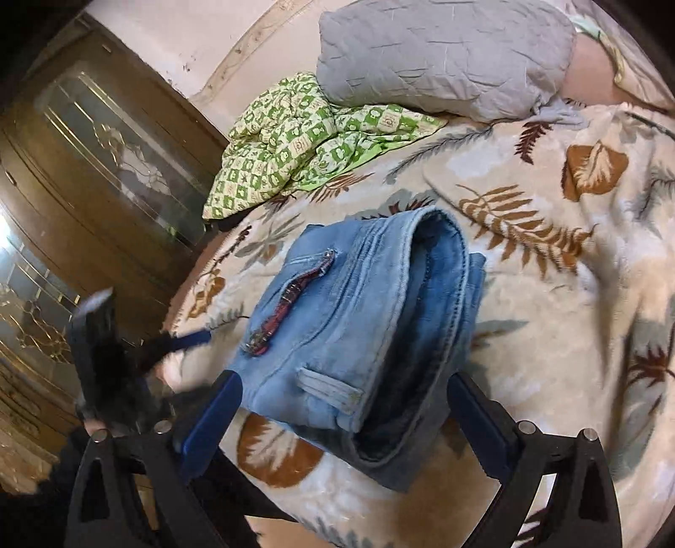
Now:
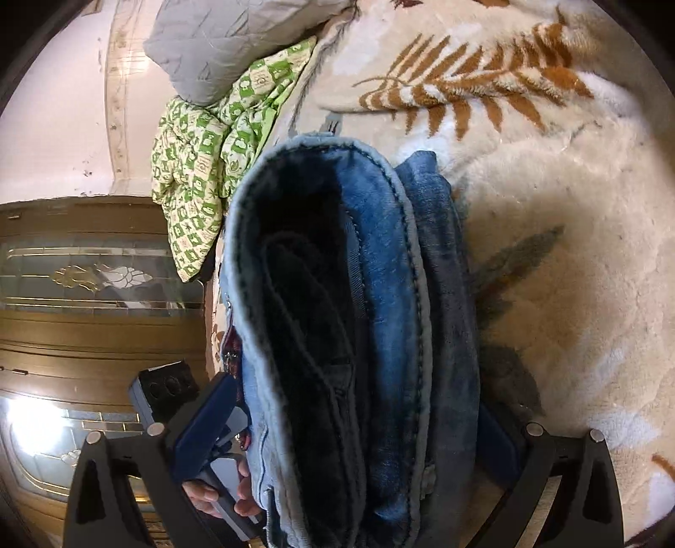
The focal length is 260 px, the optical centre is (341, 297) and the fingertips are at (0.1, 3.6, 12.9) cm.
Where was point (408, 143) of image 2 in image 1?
[473, 245]
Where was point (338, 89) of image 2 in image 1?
[445, 178]
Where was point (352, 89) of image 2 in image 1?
[454, 187]
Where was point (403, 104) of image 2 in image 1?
[483, 223]
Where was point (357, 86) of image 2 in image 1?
[459, 187]
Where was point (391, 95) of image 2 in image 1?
[480, 212]
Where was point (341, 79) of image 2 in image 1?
[450, 172]
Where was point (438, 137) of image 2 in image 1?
[491, 252]
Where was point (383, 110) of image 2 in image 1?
[469, 216]
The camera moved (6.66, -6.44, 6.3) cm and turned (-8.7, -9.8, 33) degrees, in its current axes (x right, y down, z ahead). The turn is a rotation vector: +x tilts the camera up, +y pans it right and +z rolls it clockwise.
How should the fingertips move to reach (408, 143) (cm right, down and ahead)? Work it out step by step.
In image 1: (473, 245)
Lens distortion: too large to triangulate
Depth by eye ≈ 13.0 cm
Right of the camera ≈ 3.9 cm
Down from the camera ≈ -9.0 cm
Offset = (right, down, depth) − fingertips = (3.9, -9.0, 13.0) − (0.1, 3.6, 12.9) = (3.8, -12.6, 0.1) cm
If I closed now, would that point be between the fingertips? no
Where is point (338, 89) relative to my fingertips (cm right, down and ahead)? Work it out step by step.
In image 1: (445, 178)
Lens distortion: too large to triangulate
Depth by eye ≈ 19.0 cm
Right of the camera ≈ -0.3 cm
Down from the camera ≈ -20.0 cm
Offset = (right, down, depth) − fingertips = (-0.3, -20.0, 19.0) − (0.1, 3.6, 12.9) = (-0.4, -23.6, 6.1) cm
If I closed now, would that point be between the fingertips? no
